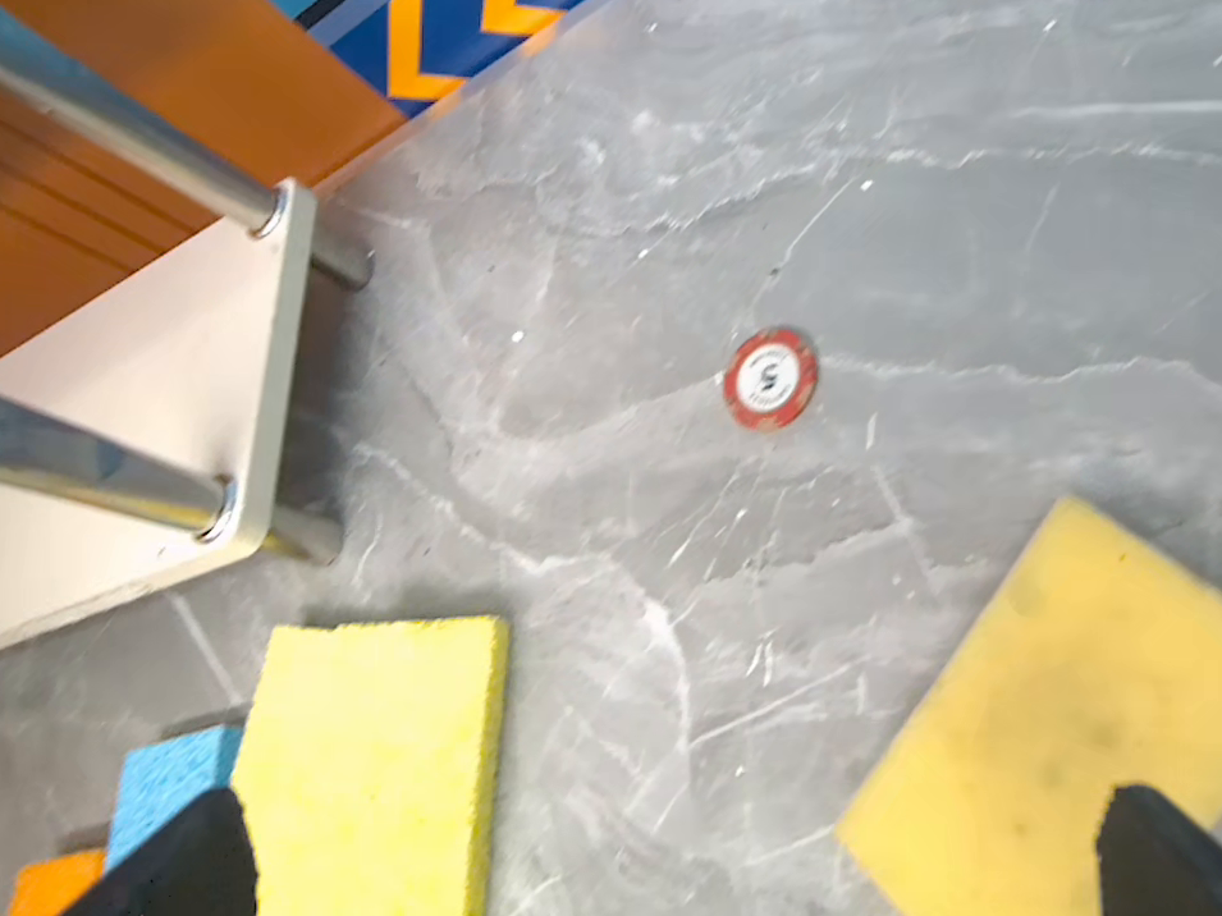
Seen from the camera, in which direction would pushing the red poker chip at (773, 371) sideways first bring it nearer to the thick yellow sponge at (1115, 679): left or right?
right
To centre the thick yellow sponge in the photo, should the thick yellow sponge be slid left or right, as seen from the camera?
left
